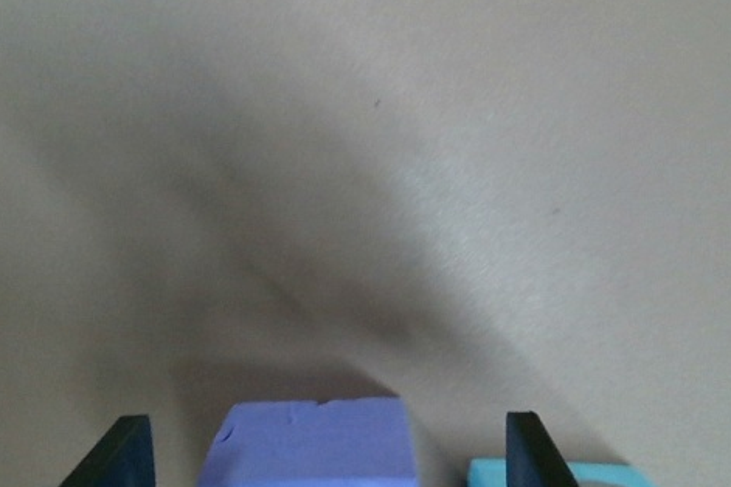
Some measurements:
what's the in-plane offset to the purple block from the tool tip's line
Slide 0.5 cm to the left and 1.1 cm down.

